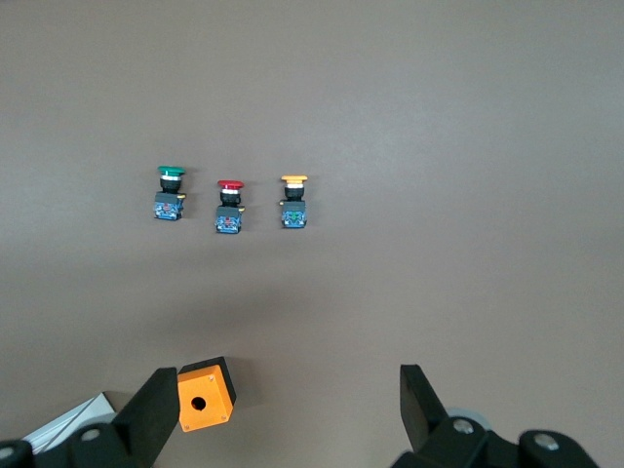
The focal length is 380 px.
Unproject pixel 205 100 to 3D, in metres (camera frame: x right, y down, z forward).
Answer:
(-0.162, -0.200, 0.559)

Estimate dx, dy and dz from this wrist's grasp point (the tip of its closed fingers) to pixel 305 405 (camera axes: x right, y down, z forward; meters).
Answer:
(-0.003, 0.221, 0.459)

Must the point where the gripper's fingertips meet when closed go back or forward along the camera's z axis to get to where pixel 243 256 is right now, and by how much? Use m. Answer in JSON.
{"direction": "forward", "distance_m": 0.427}

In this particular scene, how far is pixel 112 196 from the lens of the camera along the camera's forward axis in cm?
57.6

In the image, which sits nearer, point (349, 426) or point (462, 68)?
point (462, 68)

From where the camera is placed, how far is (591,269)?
594 millimetres

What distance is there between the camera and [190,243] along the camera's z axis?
23.11 inches

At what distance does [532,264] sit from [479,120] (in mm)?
242

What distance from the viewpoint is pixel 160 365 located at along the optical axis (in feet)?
2.00

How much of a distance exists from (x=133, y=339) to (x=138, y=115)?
352mm

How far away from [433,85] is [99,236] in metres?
0.56

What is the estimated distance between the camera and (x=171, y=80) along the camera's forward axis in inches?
21.82

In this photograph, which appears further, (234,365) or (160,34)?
(234,365)

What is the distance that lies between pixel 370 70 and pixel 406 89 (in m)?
0.06

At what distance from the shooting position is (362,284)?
59.7 cm

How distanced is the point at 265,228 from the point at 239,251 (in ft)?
0.18

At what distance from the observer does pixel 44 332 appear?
1.979 ft

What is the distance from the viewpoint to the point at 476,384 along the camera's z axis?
61.8 cm

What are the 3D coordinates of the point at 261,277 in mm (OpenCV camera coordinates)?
(-82, 66, 595)

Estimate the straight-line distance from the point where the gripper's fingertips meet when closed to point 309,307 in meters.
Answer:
0.44

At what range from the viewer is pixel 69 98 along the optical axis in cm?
55.7

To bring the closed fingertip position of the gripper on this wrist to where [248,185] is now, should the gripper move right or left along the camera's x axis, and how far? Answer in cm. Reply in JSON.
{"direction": "left", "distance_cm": 9.0}

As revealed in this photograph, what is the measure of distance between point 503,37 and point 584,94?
0.15 m

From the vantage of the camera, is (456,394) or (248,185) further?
(456,394)

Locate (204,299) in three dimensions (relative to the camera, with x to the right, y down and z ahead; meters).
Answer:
(-0.174, 0.102, 0.598)
